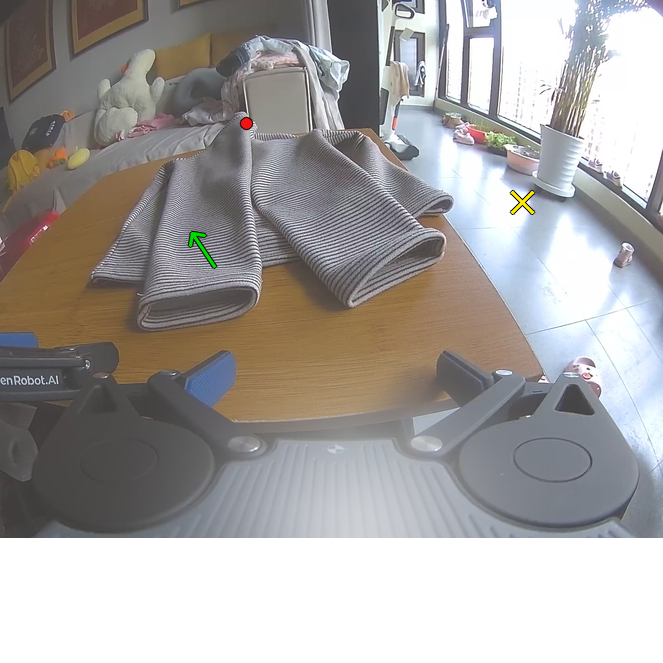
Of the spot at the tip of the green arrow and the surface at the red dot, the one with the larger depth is the surface at the red dot.
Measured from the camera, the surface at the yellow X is 1.461 m away.
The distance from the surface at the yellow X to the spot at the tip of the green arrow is 1.736 m.
